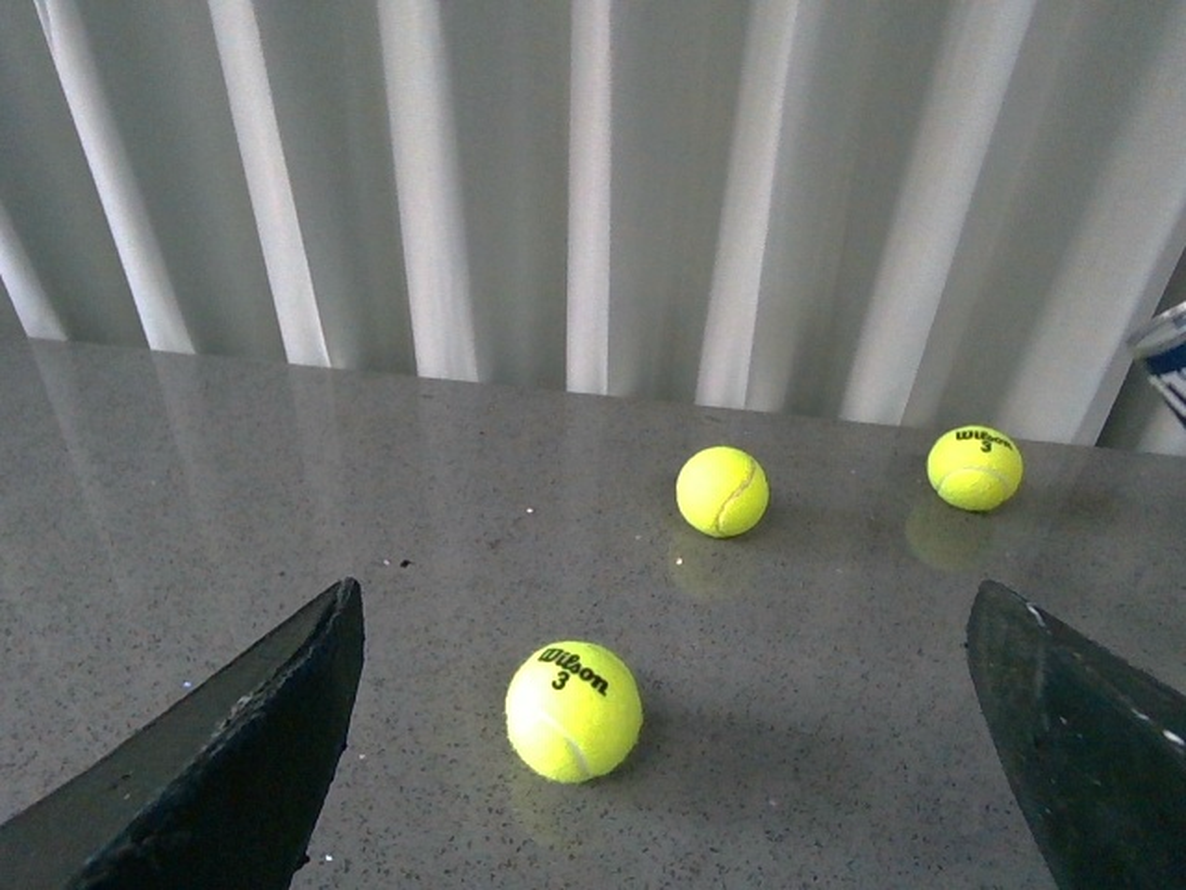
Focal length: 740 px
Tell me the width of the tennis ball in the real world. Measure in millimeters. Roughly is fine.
Roughly 67 mm
